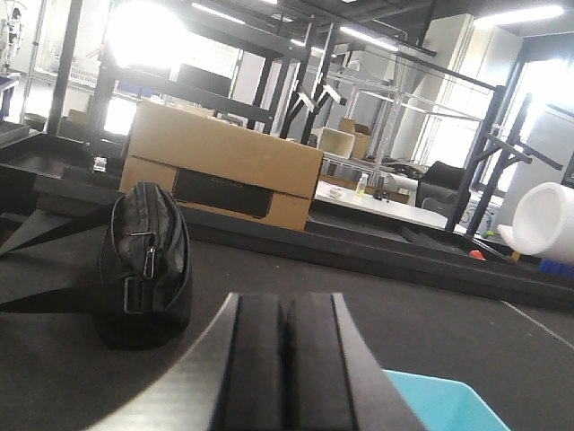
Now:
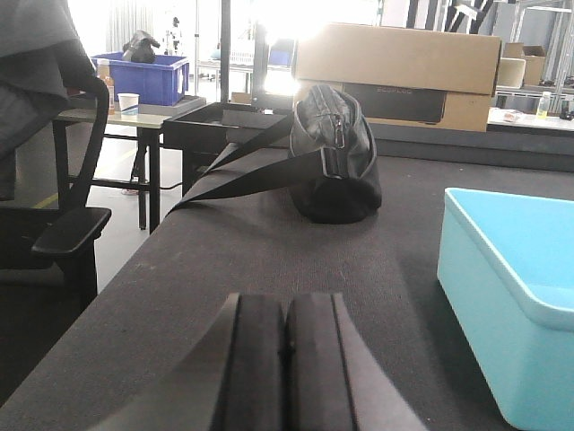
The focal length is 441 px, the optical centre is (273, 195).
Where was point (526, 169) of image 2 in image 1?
[331, 268]
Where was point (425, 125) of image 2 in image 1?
[252, 218]
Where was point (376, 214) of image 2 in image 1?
[182, 334]
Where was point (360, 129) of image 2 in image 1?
[175, 252]
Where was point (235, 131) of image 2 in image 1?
[48, 198]
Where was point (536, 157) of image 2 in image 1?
[340, 258]
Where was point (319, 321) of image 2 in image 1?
on the gripper
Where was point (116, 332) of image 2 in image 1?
out of view
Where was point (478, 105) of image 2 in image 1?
[299, 207]
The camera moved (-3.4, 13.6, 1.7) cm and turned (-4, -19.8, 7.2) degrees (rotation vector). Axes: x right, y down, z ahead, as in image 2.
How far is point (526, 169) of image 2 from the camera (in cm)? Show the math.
Match in image 1: (331, 268)
Lens distortion: small
With the camera's turn undone = (331, 268) rotated by (4, 19.8, -7.2) degrees = (507, 224)
Shift in y = 224 - 169 = 55 px
Pixels from centre = 224 - 195 = 29 px
Depth = (focal length · move down - pixels from centre · move ahead) / shift = (441 · 13.6 - 29 · 1.7) / 55 = (5997.6 - 49.3) / 55 = 5948.3 / 55 = 108.2 cm
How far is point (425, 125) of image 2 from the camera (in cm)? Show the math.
Match in image 1: (252, 218)
Lens distortion: small
With the camera's turn undone = (252, 218) rotated by (4, 19.8, -7.2) degrees = (409, 180)
Shift in y = 180 - 125 = 55 px
Pixels from centre = 180 - 195 = -15 px
Depth = (focal length · move down - pixels from centre · move ahead) / shift = (441 · 13.6 - (-15) · 1.7) / 55 = (5997.6 - (-25.5)) / 55 = 6023.1 / 55 = 109.5 cm
